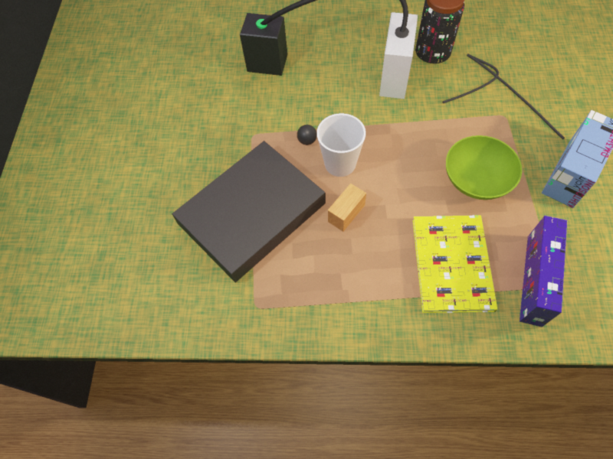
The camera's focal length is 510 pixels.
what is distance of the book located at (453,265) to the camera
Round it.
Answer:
About 92 cm
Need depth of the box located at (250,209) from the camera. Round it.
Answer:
About 96 cm
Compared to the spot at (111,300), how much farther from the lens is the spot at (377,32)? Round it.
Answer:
About 28 cm
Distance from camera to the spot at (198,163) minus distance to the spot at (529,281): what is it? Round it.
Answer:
About 19 cm
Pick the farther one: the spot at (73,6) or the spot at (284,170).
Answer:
The spot at (73,6)
